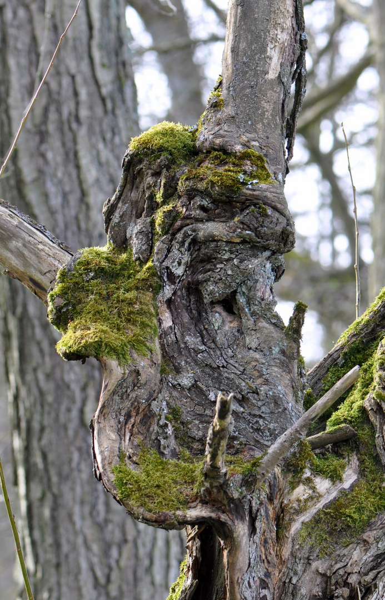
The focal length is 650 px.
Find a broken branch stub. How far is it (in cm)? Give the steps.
Location: (219, 436)
Edge pixels: (211, 477), (225, 394)
Apparent size = sqrt((225 - 211)^2 + (477 - 394)^2) = 84 px
Real size: about 10.6 cm
Distance from the camera = focal length * real size / apparent size = 650 * 10.6 / 84 = 82.0 cm
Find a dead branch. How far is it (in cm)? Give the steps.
Location: (304, 424)
Edge pixels: (258, 481), (359, 367)
Apparent size = sqrt((359 - 258)^2 + (481 - 367)^2) = 152 px
Real size: about 20.7 cm
Distance from the camera = focal length * real size / apparent size = 650 * 20.7 / 152 = 88.5 cm
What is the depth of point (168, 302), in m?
1.125
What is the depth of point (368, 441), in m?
1.025
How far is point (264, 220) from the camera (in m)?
1.096
